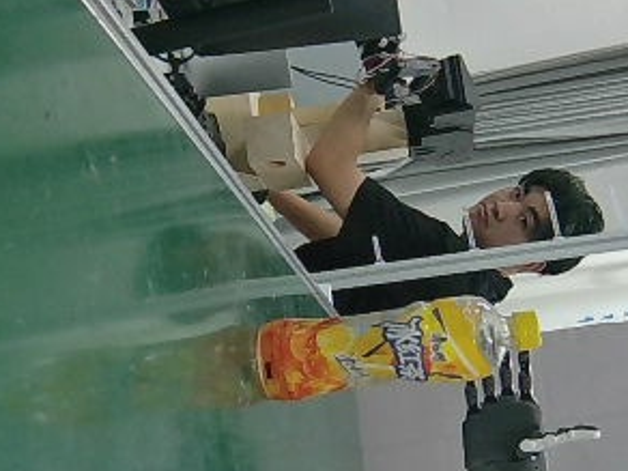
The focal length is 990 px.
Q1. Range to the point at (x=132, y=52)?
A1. 21.7 inches.

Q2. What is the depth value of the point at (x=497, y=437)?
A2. 53.6 inches.

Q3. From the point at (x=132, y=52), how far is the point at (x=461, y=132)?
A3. 71.0 inches.

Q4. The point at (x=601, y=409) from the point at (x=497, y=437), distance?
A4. 15.8 inches.

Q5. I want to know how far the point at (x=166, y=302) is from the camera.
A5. 21.1 inches.

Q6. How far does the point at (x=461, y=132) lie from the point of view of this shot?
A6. 90.4 inches.

